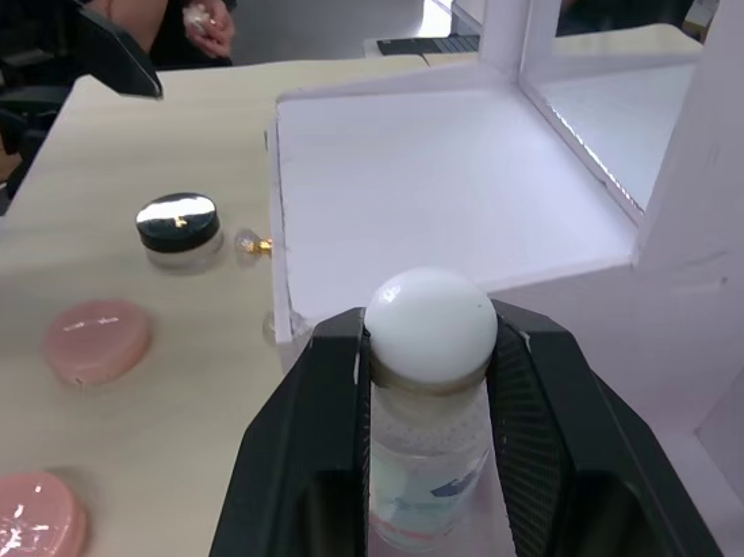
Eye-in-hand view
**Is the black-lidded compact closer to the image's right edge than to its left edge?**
no

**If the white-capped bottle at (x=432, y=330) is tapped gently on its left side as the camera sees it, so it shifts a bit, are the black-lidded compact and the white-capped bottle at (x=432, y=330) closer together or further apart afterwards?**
further apart

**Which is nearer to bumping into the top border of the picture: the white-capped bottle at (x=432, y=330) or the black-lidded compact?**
the black-lidded compact

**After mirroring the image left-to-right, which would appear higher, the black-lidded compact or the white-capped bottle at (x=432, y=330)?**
the black-lidded compact

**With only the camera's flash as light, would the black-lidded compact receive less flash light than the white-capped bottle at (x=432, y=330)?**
yes

